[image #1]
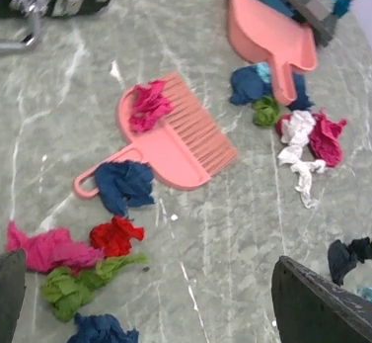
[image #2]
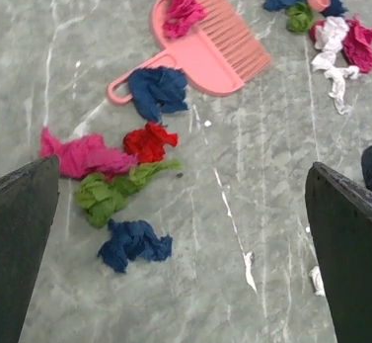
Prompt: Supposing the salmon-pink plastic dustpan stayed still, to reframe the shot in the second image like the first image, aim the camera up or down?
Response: up

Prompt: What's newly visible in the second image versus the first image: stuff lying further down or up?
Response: down

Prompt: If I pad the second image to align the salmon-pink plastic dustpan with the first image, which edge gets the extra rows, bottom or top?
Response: top

